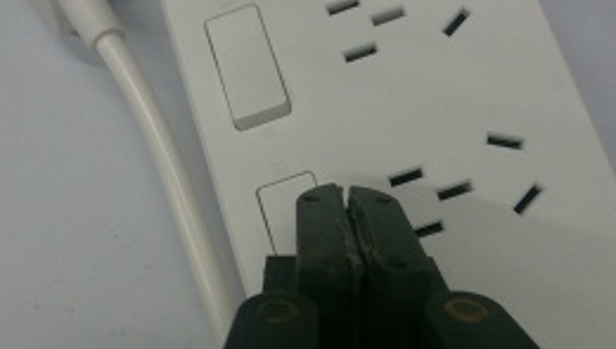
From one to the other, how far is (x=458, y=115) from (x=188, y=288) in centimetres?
8.3

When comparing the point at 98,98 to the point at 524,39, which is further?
the point at 98,98

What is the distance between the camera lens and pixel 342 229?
84 mm

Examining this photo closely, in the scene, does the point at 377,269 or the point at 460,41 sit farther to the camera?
the point at 460,41

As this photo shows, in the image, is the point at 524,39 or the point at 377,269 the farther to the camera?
the point at 524,39

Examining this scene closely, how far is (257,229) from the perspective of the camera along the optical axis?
11.6 centimetres

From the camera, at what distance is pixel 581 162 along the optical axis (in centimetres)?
11.3

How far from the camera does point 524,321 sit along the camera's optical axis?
10.7 centimetres

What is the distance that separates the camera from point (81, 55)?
0.515ft

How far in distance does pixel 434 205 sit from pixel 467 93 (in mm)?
27

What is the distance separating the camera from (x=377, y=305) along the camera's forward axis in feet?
0.23

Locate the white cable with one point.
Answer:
(152,141)

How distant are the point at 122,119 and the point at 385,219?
0.10 metres

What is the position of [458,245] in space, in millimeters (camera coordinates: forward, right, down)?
(111, 32, 15)

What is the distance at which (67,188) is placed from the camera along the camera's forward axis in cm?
14.9

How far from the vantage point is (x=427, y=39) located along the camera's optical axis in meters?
0.12

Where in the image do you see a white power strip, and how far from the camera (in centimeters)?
(460, 93), 11.8 centimeters

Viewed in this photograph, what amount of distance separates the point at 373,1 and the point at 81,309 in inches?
4.44

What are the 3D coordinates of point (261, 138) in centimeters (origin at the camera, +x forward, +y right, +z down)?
(12.0, -1.1, -0.8)
